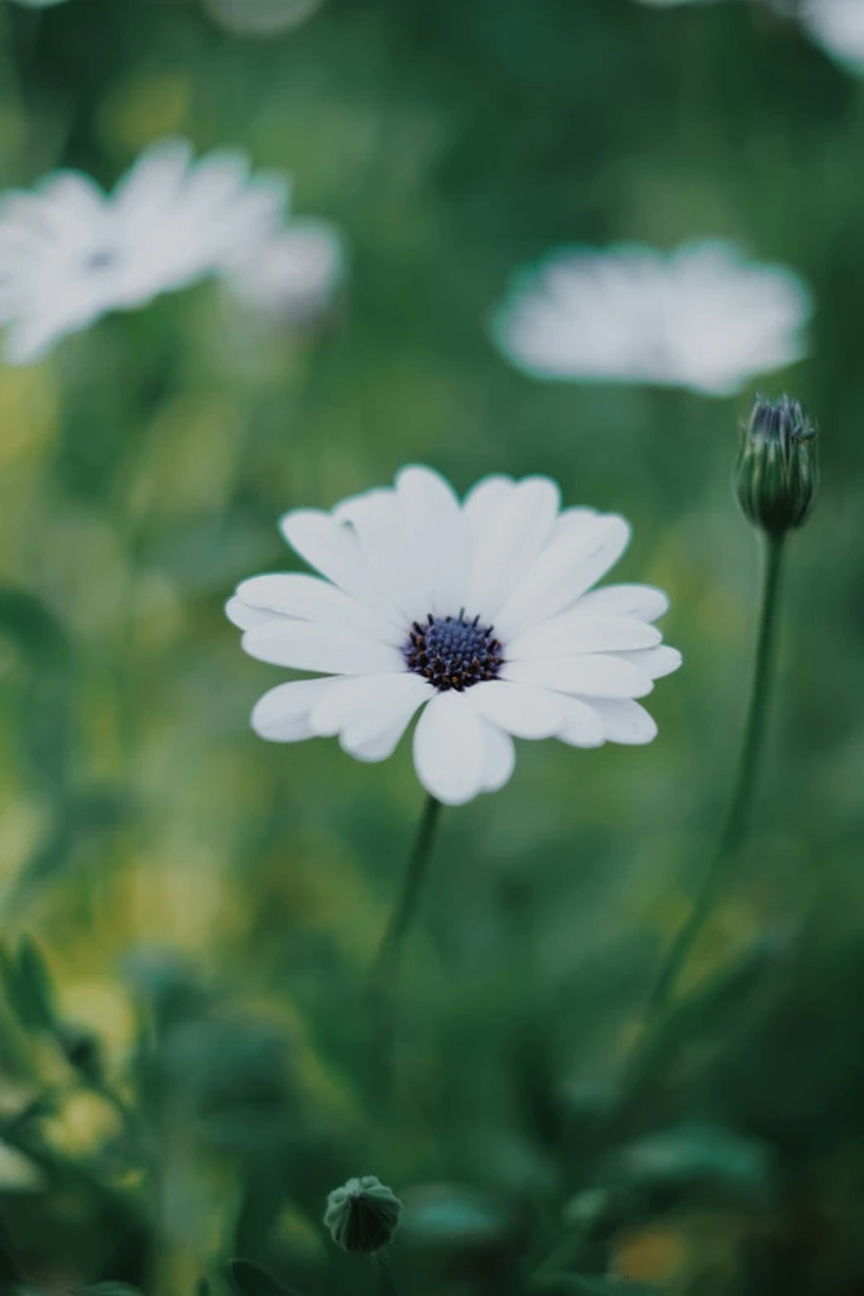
[request] Which one is more in the foreground, the white petal seen at column 320, row 649 or the point at column 542, row 1007?
[reply] the white petal seen at column 320, row 649
[request] how far away is the dark center disc florets seen at column 452, row 651 from the flower stem seen at column 740, row 780
Measure in millimeters.
[reply] 49 millimetres
[request] What's the depth to the dark center disc florets seen at column 452, row 651 (millimeters)?
[reply] 275 millimetres
[request] nearer the camera? the point at column 224, row 859 or the flower stem seen at column 740, row 780
[reply] the flower stem seen at column 740, row 780
[request] Report the depth value at the point at column 47, row 707. Measure in millimeters.
[reply] 397 millimetres
